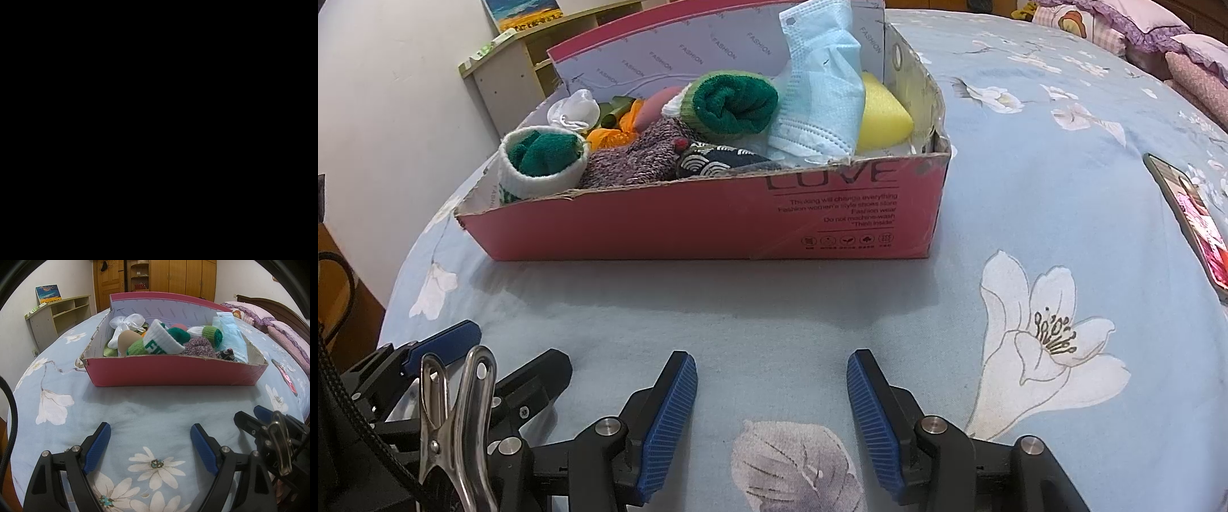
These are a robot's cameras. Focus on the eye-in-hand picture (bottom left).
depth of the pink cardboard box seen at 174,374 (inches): 5.1
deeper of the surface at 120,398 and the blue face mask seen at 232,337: blue face mask seen at 232,337
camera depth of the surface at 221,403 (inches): 5.1
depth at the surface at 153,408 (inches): 4.9
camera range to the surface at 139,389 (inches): 5.5
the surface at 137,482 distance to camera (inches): 3.1
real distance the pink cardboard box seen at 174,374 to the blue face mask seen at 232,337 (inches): 5.5
